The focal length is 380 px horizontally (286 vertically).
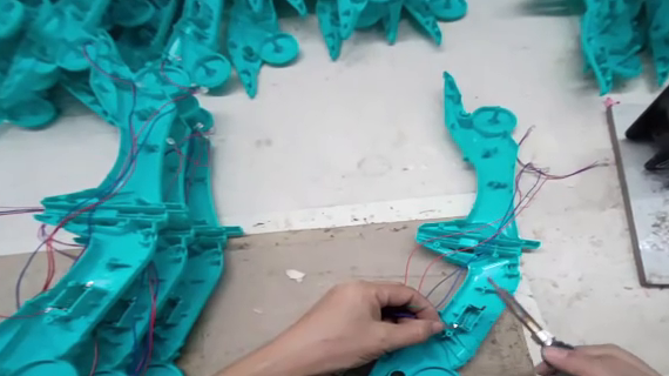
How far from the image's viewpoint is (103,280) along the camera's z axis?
0.28 metres

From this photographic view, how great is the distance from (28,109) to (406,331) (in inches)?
18.74

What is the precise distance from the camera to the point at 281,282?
1.042 feet

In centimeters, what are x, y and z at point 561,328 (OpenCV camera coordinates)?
(17.5, 13.8, 24.5)

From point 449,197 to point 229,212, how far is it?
0.20 meters

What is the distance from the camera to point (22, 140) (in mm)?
471

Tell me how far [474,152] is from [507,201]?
2.72 inches

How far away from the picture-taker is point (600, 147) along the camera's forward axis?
35.1 cm

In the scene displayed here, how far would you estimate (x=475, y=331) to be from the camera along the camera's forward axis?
9.77 inches

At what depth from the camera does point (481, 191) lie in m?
0.33

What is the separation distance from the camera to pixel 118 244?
0.986 feet

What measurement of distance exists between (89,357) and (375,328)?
191 millimetres

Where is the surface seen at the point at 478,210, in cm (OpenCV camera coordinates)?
(12.2, 2.2, 31.6)

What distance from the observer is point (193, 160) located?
40.1cm

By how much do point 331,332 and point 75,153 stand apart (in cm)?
38.7

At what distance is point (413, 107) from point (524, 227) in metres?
0.20

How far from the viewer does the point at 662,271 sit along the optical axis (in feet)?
0.83

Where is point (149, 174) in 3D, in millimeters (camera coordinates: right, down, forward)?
(-136, -9, 335)
